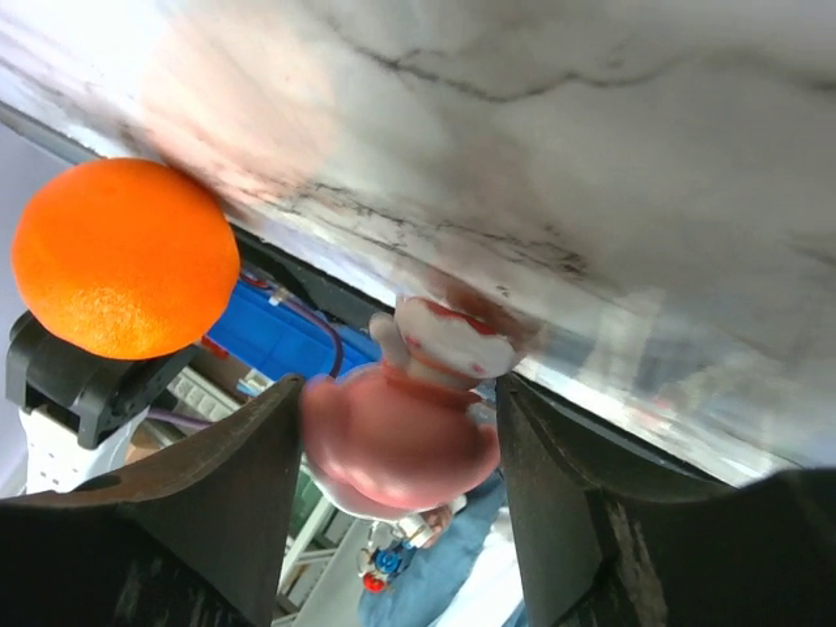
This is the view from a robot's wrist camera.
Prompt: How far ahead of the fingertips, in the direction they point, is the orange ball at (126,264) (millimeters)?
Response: 43mm

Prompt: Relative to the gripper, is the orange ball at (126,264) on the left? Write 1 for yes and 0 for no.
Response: 1

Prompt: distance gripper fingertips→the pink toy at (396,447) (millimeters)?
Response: 35mm

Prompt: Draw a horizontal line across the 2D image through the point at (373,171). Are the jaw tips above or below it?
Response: below

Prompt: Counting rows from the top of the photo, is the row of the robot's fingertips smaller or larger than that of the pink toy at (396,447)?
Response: smaller

